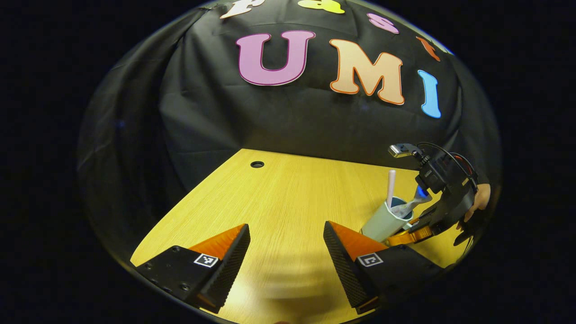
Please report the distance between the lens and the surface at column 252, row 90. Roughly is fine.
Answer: 52 centimeters.
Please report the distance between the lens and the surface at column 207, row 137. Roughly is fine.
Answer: 62 centimeters.
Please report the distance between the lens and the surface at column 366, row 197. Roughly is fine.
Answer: 40 centimeters.
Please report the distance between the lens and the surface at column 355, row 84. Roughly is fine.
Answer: 44 centimeters.
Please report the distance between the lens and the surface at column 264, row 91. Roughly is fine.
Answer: 51 centimeters.
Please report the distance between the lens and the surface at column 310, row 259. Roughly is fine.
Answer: 22 centimeters.
